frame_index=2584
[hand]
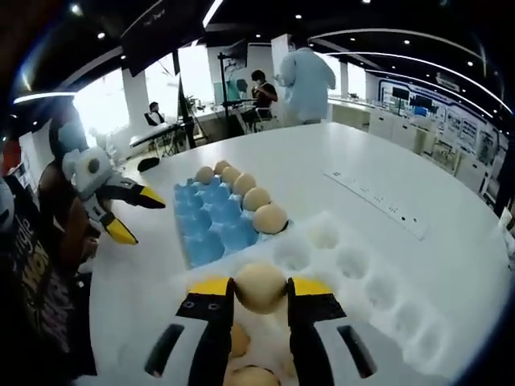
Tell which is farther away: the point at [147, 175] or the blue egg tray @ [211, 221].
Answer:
the point at [147, 175]
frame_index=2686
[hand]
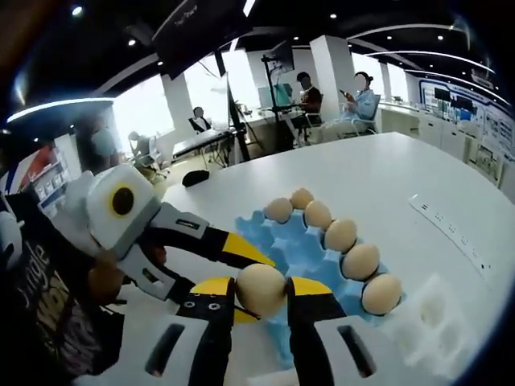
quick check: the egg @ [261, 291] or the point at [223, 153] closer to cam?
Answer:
the egg @ [261, 291]
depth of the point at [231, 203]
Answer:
39 centimetres
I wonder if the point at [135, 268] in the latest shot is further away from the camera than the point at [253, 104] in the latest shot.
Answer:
no
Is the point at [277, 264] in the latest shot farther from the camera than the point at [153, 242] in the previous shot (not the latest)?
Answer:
no
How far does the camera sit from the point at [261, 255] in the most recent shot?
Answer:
14 centimetres
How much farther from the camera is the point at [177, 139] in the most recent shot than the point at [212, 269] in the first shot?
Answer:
375 centimetres
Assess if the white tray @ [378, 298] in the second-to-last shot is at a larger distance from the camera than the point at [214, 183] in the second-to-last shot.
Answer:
no
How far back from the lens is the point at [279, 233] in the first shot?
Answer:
21 centimetres
